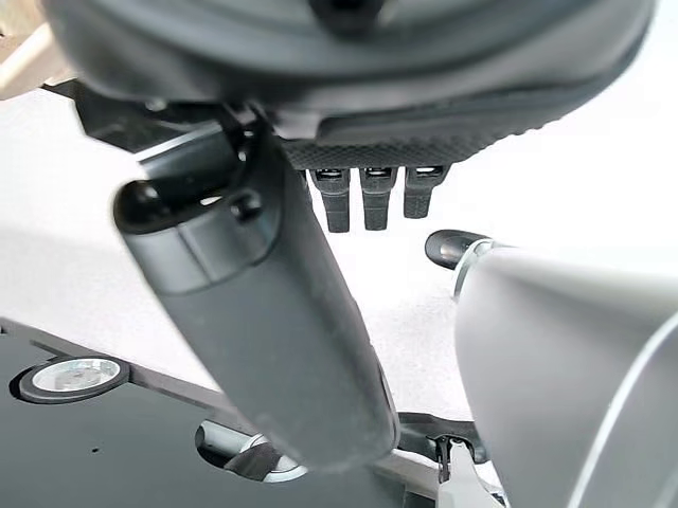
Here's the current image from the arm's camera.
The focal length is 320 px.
measured depth of point (552, 289) ... 0.119 meters
depth of point (442, 380) ... 0.507 meters
camera-nearest of point (660, 301) and point (398, 493) ... point (660, 301)
depth reading for point (648, 458) ... 0.084 meters
measured distance point (649, 359) to point (648, 458) ... 0.027 meters
depth of point (40, 305) ... 0.728 meters
